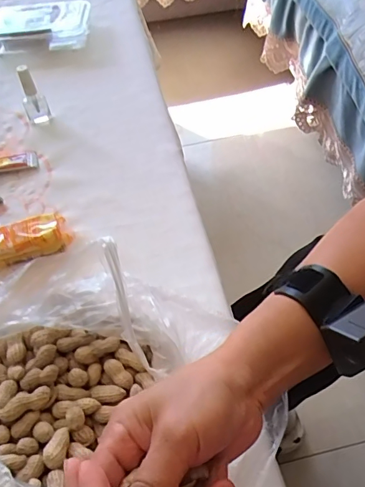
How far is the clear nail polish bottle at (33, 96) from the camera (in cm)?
58.5
